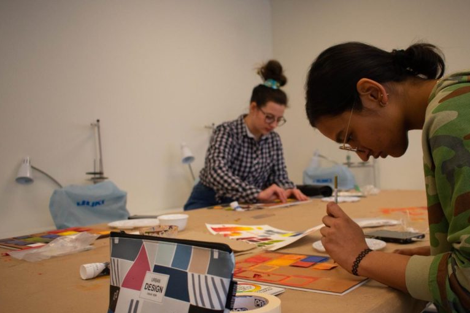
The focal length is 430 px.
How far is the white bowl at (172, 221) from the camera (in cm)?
153.6
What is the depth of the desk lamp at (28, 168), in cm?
268.9
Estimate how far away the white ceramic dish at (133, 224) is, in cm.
164.1
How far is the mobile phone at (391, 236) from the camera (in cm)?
125.4
